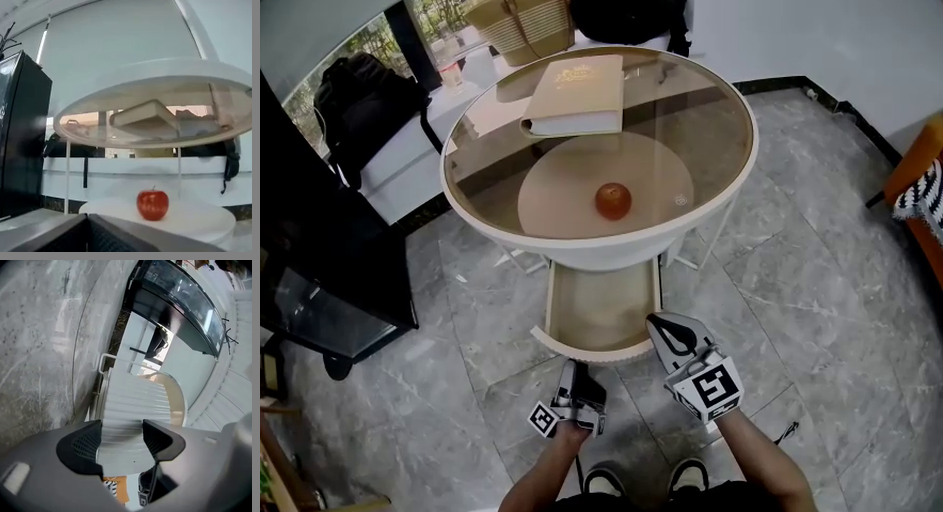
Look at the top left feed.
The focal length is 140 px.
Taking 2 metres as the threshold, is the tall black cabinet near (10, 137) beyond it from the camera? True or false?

false

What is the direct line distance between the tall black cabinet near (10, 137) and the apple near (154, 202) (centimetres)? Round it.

~80 centimetres

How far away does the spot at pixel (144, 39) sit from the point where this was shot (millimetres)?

~1370 millimetres

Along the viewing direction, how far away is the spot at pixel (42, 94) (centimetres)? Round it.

~97 centimetres

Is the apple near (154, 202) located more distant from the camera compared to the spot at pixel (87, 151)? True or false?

false

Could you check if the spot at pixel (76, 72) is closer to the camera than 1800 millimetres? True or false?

true

